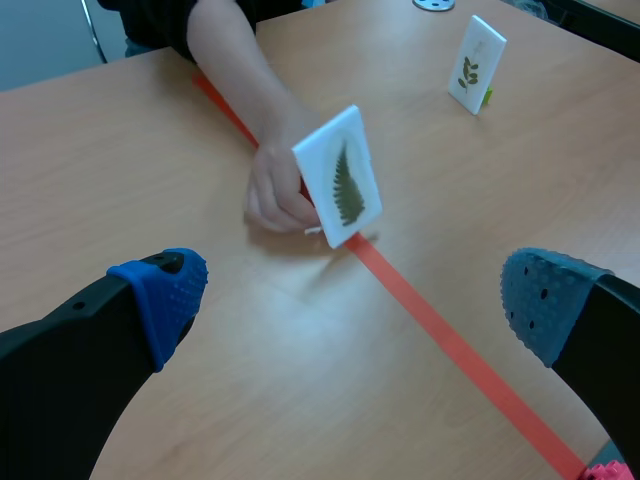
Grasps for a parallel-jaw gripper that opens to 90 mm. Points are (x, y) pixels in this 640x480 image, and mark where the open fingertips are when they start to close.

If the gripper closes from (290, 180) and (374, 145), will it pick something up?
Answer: Yes

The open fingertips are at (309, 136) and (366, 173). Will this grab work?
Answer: Yes

